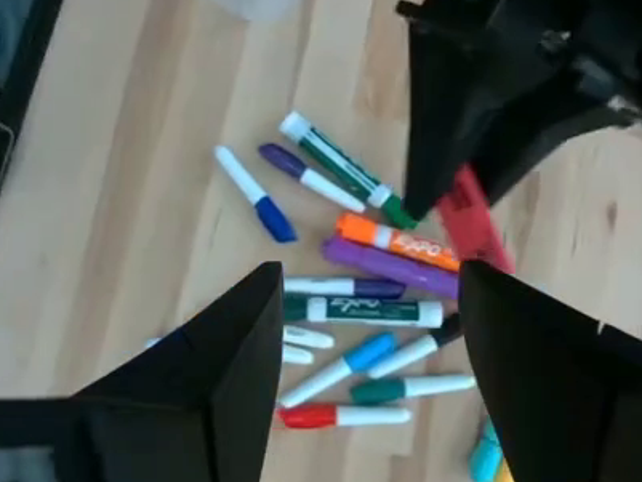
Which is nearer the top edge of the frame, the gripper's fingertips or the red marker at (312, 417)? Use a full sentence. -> The gripper's fingertips are closer to the top edge than the red marker at (312, 417).
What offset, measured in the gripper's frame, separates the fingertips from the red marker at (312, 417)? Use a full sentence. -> Measured from the fingertips in the gripper frame, the red marker at (312, 417) lies 24 millimeters left, 201 millimeters down and 177 millimeters forward.
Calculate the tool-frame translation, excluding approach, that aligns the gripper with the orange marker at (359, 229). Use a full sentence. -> The alignment correction needed for the orange marker at (359, 229) in the end effector's frame is 8 millimeters right and 93 millimeters down.
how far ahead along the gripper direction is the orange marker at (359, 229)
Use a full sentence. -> Along where the gripper points, the separation between its tips and the orange marker at (359, 229) is 239 millimeters.
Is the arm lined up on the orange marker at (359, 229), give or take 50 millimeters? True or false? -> False
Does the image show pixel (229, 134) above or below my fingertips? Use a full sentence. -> Pixel (229, 134) appears above the fingertips in the image.
